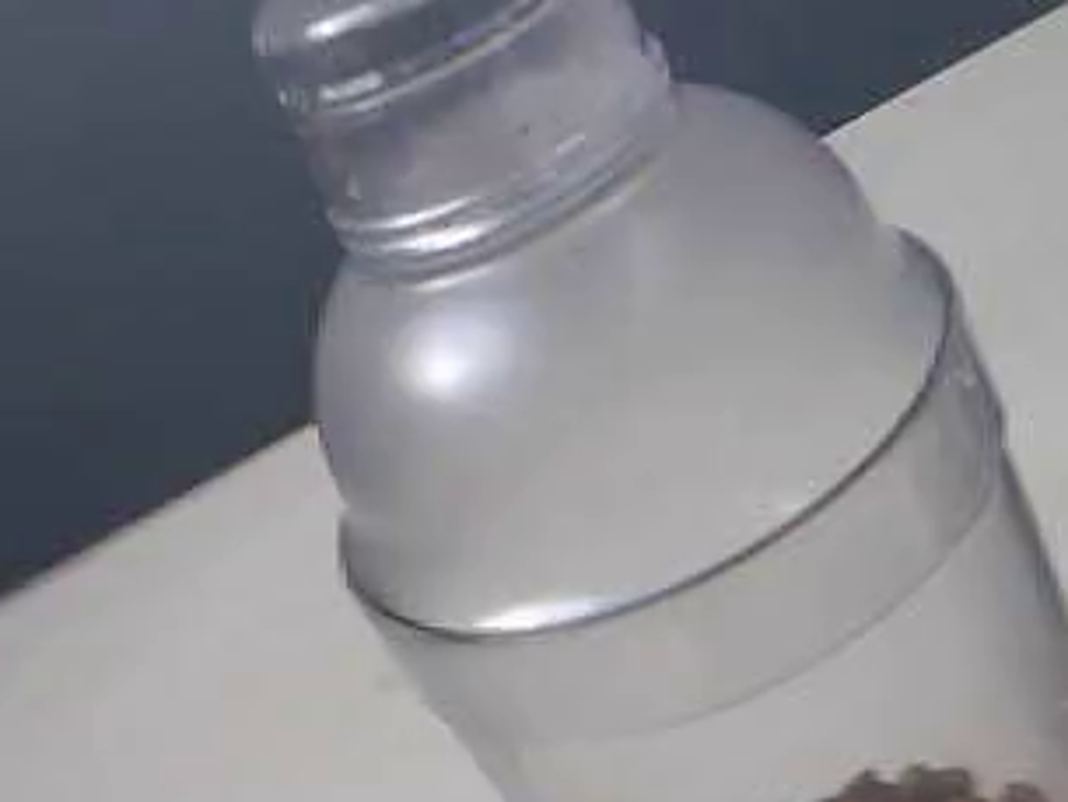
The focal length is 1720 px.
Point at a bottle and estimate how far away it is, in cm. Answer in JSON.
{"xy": [691, 544], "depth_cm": 19.5}
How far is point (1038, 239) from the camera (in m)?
0.53
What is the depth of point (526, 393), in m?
0.20
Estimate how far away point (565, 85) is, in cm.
18.5
